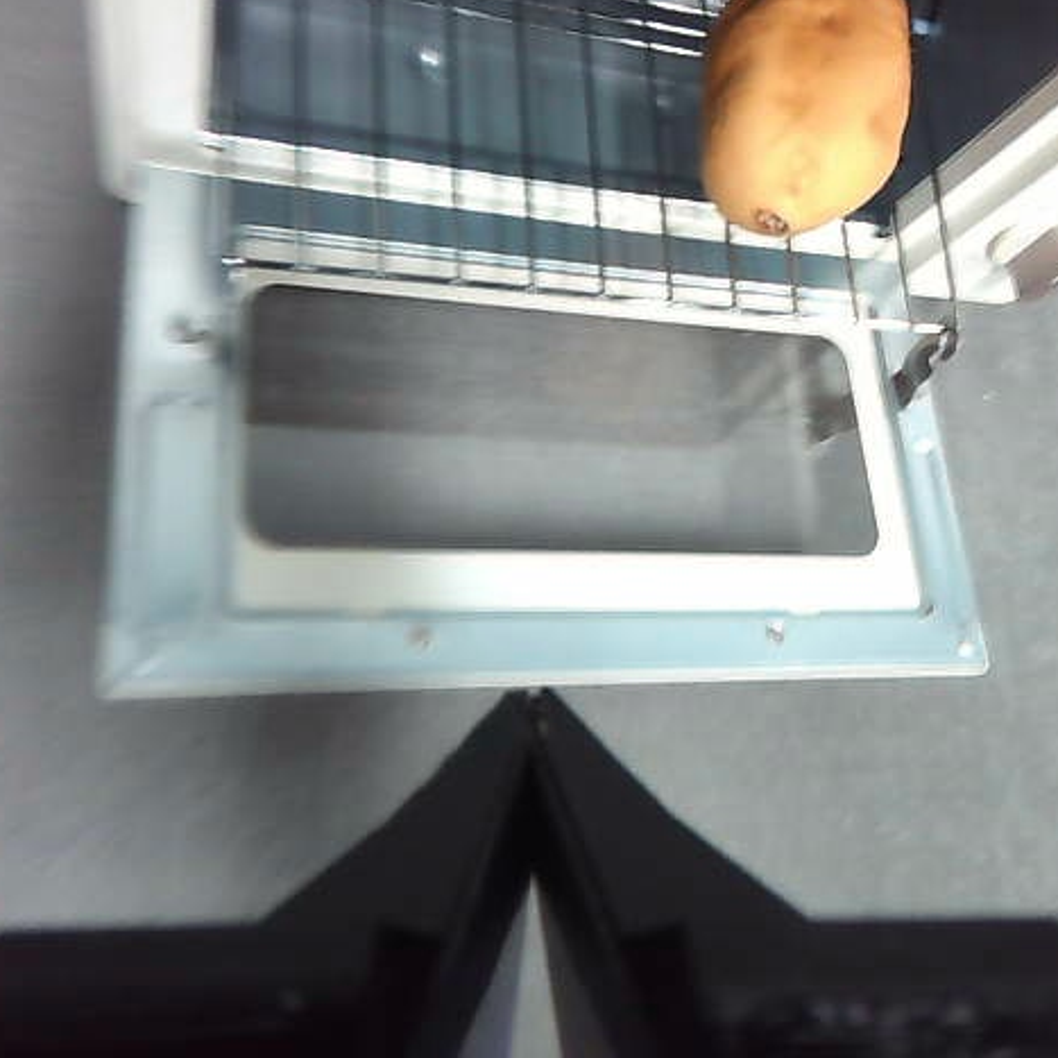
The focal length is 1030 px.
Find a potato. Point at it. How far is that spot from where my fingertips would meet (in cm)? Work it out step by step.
Where the fingertips would meet: pixel (537, 763), depth: about 12.3 cm
Potato: pixel (807, 66), depth: about 28.5 cm
Forward = object depth - fingertip depth = 28.5 - 12.3 = 16.2 cm
Right of the fingertips: about 7.6 cm
Down from the fingertips: about -15.4 cm
Distance = sqrt(forward^2 + right^2 + down^2) = sqrt(16.2^2 + 7.6^2 + (-15.4)^2) = 23.6 cm
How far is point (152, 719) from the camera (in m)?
0.322
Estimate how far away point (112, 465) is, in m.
0.339
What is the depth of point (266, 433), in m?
0.357
